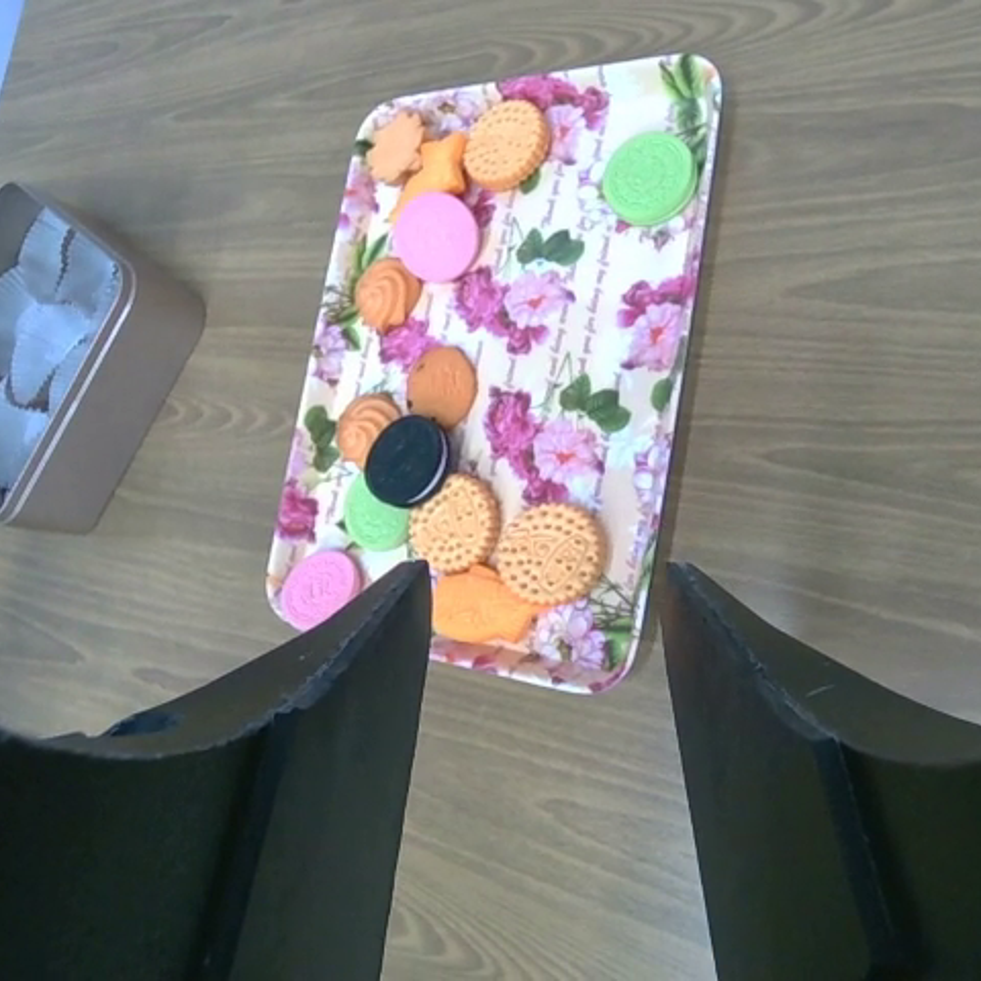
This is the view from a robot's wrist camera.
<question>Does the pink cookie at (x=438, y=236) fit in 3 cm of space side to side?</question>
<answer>No</answer>
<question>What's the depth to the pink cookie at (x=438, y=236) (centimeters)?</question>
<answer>Around 40.7 cm</answer>
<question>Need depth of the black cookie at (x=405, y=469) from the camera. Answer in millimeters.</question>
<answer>Around 387 mm</answer>
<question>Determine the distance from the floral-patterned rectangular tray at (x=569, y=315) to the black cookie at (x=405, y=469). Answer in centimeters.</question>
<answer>Around 10.8 cm</answer>
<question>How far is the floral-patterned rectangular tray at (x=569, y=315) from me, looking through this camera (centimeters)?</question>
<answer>Around 38.5 cm</answer>
